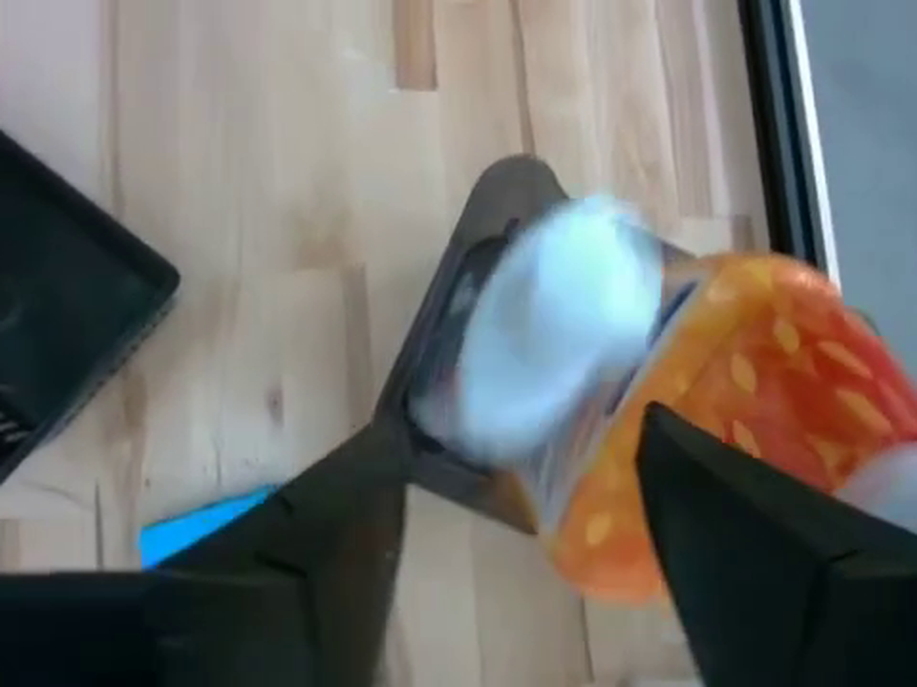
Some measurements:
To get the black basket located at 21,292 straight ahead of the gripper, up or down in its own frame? Down
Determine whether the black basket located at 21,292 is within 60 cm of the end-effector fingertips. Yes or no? Yes
